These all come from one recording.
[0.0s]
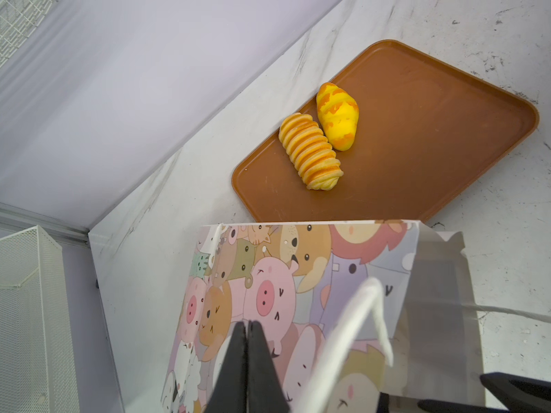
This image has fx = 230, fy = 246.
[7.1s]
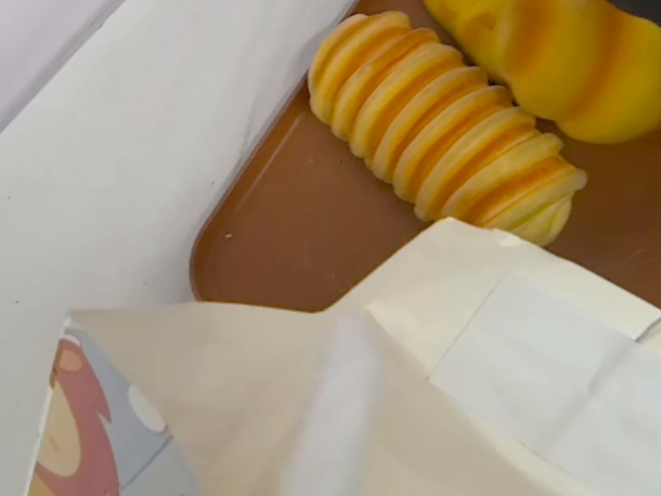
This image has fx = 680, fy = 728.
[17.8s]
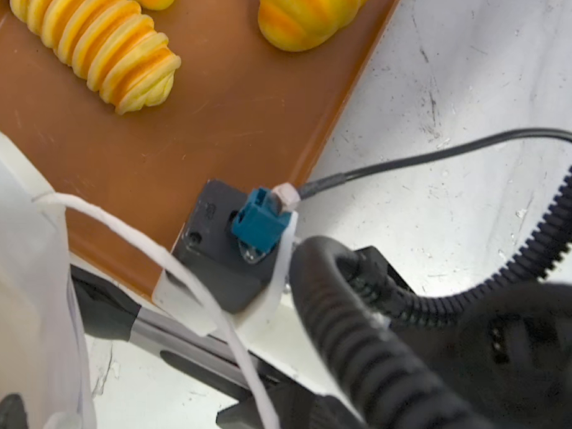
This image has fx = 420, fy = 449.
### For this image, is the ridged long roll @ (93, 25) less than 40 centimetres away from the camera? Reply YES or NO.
YES

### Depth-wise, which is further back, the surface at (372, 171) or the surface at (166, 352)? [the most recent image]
the surface at (372, 171)

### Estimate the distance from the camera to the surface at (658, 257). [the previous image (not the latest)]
about 33.9 centimetres

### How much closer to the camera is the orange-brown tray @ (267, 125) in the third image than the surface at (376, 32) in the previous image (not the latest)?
5.0 centimetres

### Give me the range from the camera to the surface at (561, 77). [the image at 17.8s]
about 36.3 centimetres

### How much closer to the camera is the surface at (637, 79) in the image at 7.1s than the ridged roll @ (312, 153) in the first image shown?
5.8 centimetres

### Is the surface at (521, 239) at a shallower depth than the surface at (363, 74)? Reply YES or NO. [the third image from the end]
YES

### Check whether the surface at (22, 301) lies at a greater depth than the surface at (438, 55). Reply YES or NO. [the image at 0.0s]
NO

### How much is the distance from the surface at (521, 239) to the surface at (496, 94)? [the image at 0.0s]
about 19.4 centimetres

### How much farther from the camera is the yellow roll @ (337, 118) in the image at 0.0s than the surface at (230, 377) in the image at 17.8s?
17.9 centimetres

